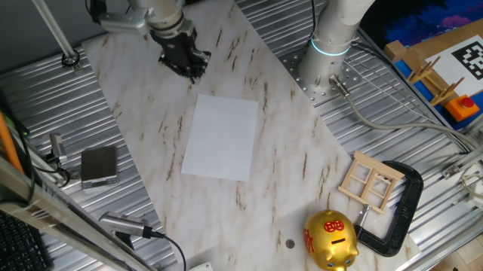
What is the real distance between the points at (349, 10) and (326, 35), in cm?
12.0
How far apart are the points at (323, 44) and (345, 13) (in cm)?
14.0
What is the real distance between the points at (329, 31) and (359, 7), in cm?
11.3
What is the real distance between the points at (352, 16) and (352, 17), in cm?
0.5
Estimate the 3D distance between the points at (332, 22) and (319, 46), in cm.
10.5
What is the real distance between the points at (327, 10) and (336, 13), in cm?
4.2
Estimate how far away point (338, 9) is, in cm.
92.2
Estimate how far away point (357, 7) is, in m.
0.907
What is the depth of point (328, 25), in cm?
99.1
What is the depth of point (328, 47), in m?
1.053
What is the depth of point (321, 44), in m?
1.059
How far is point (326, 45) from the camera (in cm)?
105.0
